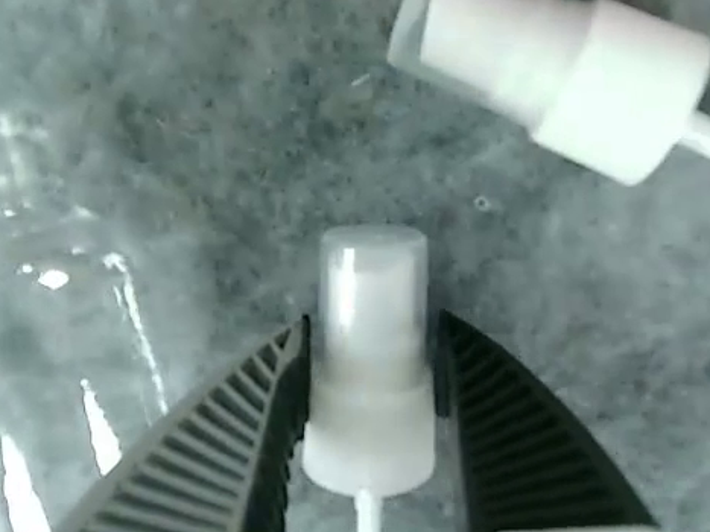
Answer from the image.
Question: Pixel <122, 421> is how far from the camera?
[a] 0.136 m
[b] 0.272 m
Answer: [a] 0.136 m

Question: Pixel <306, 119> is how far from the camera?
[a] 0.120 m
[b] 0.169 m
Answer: [a] 0.120 m

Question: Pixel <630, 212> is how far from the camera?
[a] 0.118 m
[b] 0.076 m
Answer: [a] 0.118 m

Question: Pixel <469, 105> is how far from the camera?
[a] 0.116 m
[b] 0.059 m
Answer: [a] 0.116 m

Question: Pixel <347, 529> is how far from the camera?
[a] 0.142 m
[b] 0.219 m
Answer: [a] 0.142 m

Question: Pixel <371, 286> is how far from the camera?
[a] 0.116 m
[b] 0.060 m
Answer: [a] 0.116 m

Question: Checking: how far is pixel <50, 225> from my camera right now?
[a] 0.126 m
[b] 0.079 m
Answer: [a] 0.126 m

